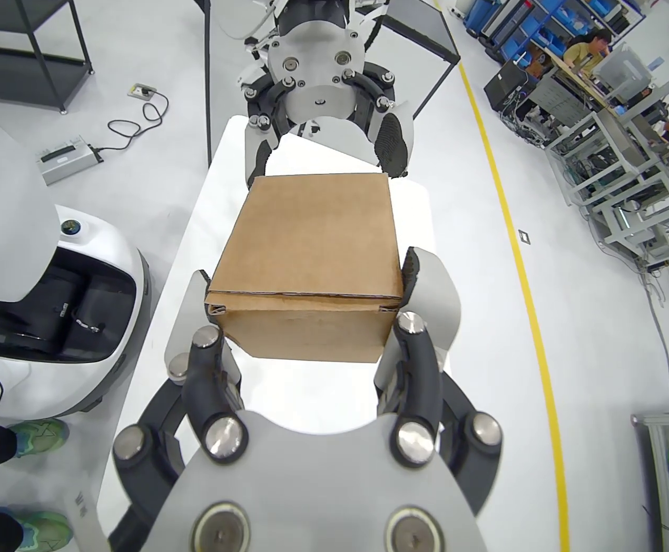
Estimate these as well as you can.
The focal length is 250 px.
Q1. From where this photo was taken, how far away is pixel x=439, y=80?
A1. 777 millimetres

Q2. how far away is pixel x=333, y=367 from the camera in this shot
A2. 476 millimetres

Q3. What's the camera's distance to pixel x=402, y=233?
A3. 667 millimetres

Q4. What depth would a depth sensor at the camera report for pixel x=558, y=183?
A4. 2845 millimetres

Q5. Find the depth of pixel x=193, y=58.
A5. 1432 millimetres

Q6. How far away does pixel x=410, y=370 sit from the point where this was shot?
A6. 75 millimetres

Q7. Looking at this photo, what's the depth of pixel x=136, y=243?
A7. 992 millimetres

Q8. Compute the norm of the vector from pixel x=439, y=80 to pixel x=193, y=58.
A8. 1563 millimetres

